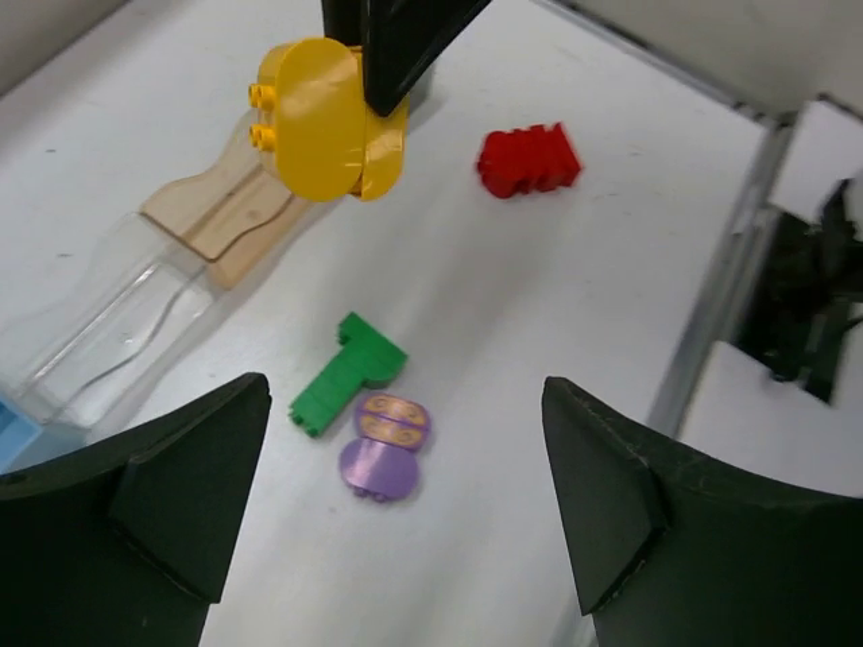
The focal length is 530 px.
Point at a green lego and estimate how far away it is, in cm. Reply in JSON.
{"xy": [370, 360], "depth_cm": 44.4}
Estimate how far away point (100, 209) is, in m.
0.490
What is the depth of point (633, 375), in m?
0.508
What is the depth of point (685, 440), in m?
0.487
